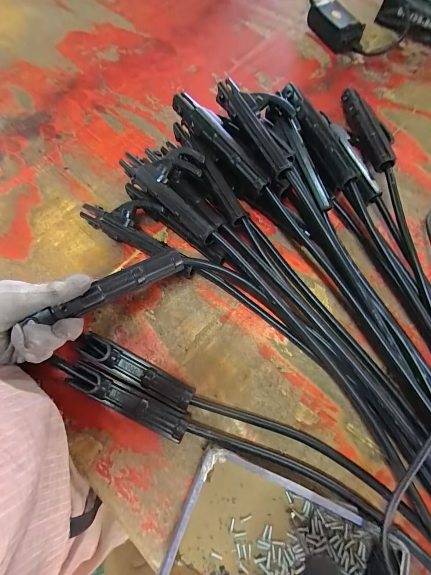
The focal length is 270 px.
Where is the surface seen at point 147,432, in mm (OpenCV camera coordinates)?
(-82, 175, 331)

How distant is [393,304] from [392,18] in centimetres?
68.6

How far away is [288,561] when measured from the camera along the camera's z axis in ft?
0.920

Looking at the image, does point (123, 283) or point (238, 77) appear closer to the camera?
point (123, 283)

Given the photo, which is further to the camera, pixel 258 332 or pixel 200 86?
pixel 200 86

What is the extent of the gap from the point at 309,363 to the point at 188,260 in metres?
0.209

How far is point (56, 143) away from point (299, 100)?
425 mm

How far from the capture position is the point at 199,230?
0.354 m

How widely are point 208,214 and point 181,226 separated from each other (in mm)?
46

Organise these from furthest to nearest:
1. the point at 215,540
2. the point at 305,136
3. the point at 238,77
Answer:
the point at 238,77 > the point at 305,136 > the point at 215,540

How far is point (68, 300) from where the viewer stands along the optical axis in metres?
0.287

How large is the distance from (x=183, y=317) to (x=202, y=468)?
0.587ft

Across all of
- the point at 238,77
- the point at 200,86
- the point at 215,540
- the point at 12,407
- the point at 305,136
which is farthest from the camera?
the point at 200,86

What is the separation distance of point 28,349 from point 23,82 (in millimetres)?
579

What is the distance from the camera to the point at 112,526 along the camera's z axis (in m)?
0.379

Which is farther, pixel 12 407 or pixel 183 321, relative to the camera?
pixel 183 321

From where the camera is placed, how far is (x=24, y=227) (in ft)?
1.399

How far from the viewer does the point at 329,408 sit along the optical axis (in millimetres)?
340

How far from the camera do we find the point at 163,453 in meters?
0.321

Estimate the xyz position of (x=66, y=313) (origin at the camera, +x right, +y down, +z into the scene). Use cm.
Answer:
(-16.1, 2.8, 29.6)

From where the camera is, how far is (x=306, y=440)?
0.323 metres

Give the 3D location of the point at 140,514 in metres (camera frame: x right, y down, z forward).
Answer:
(-0.083, 0.251, 0.301)

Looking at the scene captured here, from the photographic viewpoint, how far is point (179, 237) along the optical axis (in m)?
0.426
